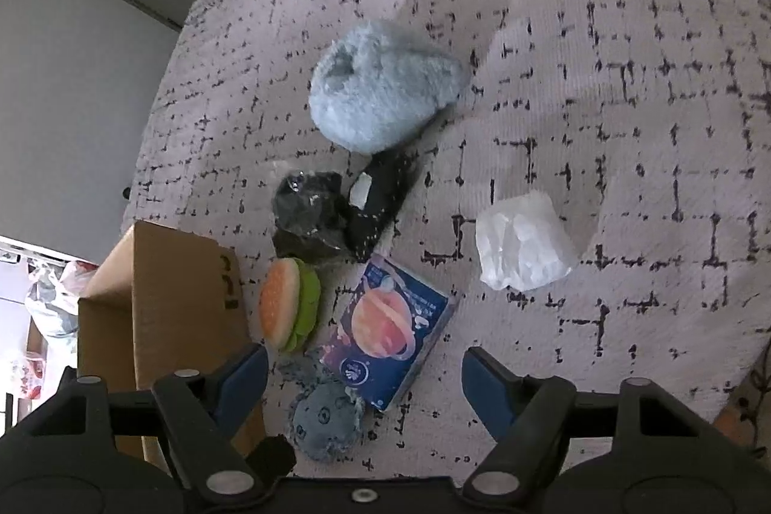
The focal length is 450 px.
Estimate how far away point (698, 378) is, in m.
0.15
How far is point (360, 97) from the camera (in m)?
0.24
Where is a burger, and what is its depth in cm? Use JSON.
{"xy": [288, 306], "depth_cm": 27.5}
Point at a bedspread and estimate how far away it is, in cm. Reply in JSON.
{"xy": [654, 88], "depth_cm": 19.2}
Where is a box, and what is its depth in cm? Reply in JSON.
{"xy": [170, 318], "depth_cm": 28.9}
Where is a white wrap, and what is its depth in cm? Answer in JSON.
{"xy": [524, 248], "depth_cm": 19.1}
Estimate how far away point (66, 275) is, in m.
1.27
